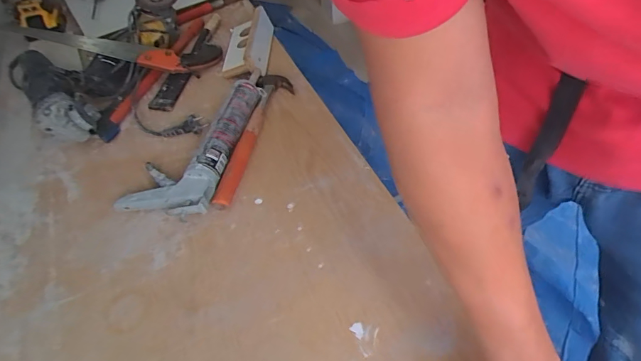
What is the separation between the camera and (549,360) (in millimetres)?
352

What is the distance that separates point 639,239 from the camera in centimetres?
46.6

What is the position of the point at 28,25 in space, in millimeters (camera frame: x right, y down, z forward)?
(-674, -359, 965)

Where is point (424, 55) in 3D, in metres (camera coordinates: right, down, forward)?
(0.064, -0.077, 0.256)

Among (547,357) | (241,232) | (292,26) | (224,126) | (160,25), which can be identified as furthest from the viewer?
(292,26)

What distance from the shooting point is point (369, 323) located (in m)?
0.519

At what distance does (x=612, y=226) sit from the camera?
48.0cm

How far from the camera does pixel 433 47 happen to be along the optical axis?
254 millimetres

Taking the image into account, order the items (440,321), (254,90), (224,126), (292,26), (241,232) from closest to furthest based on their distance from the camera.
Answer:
(440,321)
(241,232)
(224,126)
(254,90)
(292,26)

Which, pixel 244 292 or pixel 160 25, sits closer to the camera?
pixel 244 292

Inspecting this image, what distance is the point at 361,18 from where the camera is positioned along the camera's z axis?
25.3 cm

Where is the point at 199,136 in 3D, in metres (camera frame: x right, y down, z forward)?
(-0.218, -0.080, 0.752)

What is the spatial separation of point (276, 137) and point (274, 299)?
12.20 inches

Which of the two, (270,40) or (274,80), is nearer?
(274,80)

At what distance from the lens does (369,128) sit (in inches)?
63.20

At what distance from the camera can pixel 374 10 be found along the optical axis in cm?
24.3

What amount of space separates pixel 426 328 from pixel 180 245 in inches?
14.04

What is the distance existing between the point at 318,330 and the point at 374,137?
111.8 centimetres

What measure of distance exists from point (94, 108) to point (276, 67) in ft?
1.171

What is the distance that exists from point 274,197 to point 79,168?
0.348m

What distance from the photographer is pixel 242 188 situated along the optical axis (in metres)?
0.666

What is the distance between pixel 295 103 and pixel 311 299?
406 mm

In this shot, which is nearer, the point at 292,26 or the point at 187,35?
the point at 187,35
